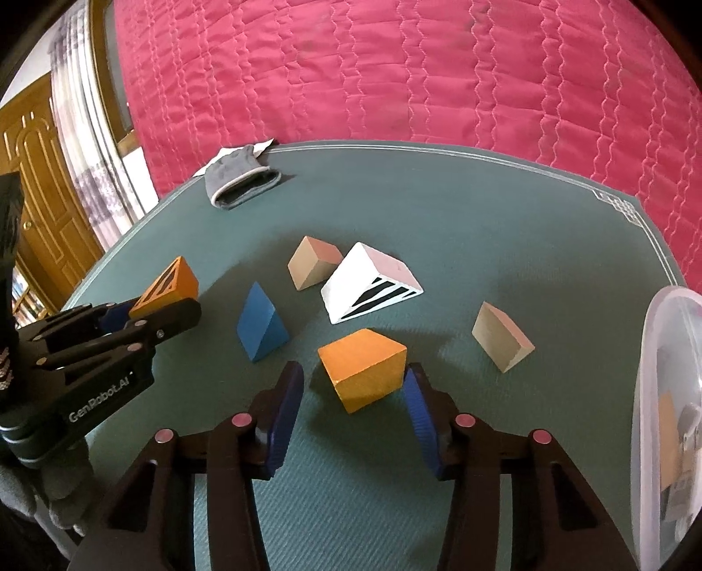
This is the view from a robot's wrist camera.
Estimate the camera's range to the surface at 417,381. Tell me briefly.
Answer: Around 3.8 in.
What's the depth of the surface at 434,434 in this frame? Tell me briefly.
Answer: 2.8 in or so.
Compared with the surface at 217,357, is the surface at 235,190 closer to the camera? Return a boolean.
Answer: False
Is the surface at 125,290 in front of the surface at 407,273, as seen from the camera? Return a boolean.
Answer: False
How long would a straight line from the surface at 125,290 to the surface at 149,258 be? Tell me briefly.
Answer: About 2.0 in apart.
What is the distance between the camera and the surface at 149,258? Tell me briefly.
Answer: It's roughly 9.8 in from the lens.
